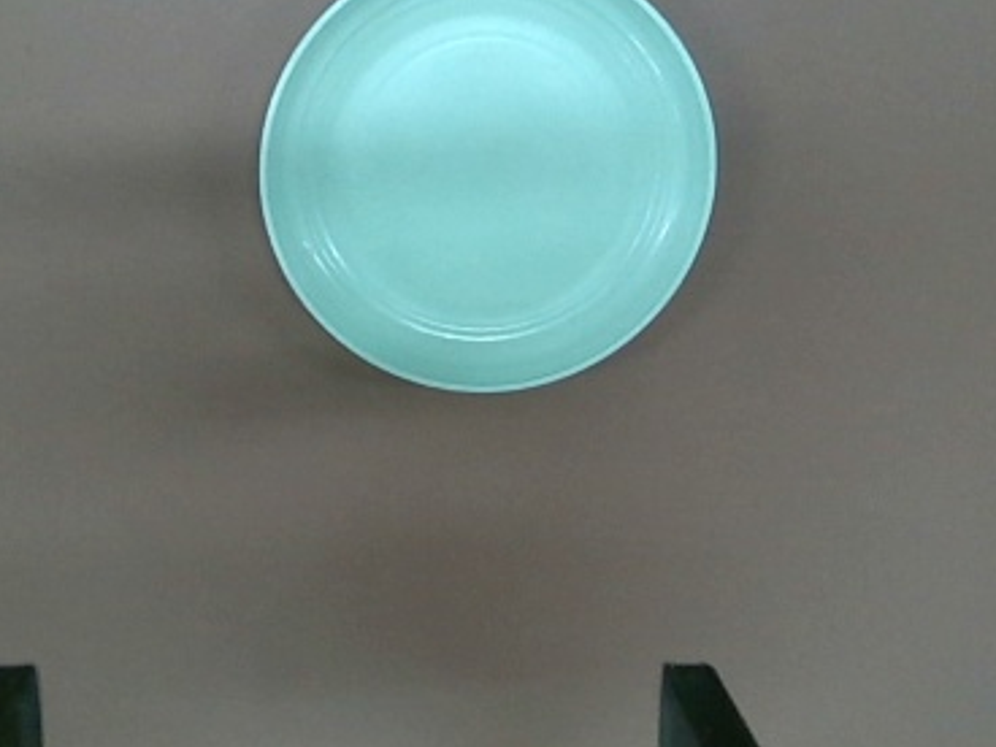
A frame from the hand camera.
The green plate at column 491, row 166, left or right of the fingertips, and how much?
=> 42mm right
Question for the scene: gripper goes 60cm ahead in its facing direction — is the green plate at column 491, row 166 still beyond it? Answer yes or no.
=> no
